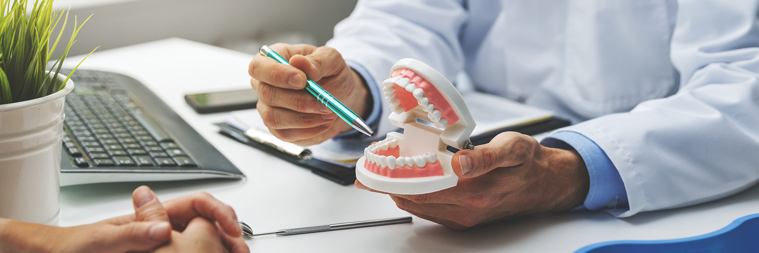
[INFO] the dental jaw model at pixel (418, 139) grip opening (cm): 7
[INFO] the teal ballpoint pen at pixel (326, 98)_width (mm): 10
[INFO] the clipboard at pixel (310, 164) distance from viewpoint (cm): 74
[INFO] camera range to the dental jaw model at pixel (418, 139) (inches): 22
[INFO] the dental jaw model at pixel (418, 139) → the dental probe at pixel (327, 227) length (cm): 12
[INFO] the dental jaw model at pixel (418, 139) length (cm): 10
